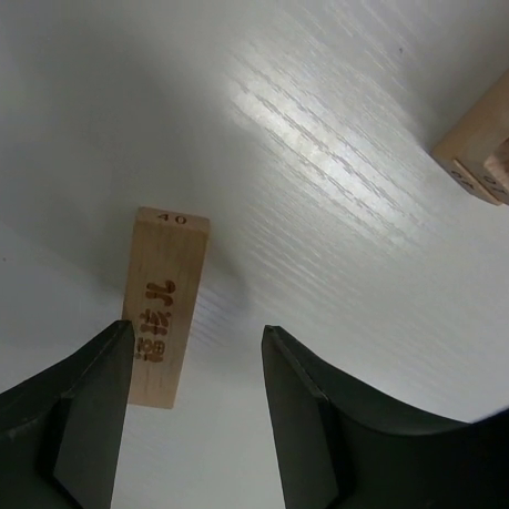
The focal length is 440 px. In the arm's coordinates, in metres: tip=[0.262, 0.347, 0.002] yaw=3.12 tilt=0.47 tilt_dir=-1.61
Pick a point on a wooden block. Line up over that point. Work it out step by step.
Wooden block: at (168, 252)
Where the gripper would land: (193, 326)
Error right in the image ≈ -0.009 m
Error up in the image ≈ 0.028 m
Image right, in the arm's axes = (cos(yaw), sin(yaw)) = (cos(3.12), sin(3.12)) = (-1.000, 0.022)
Image up, in the arm's axes = (-sin(yaw), cos(yaw)) = (-0.022, -1.000)
Move = error right × image right + error up × image up = -0.009 × (-1.000, 0.022) + 0.028 × (-0.022, -1.000) = (0.008, -0.028) m
Goal = tip + move = (0.262, 0.347) + (0.008, -0.028) = (0.270, 0.319) m
Distance to move = √(0.008² + (-0.028)²) = 0.029 m
Lined up to begin with (within 0.02 m)? 0.029 ≥ 0.02, so no
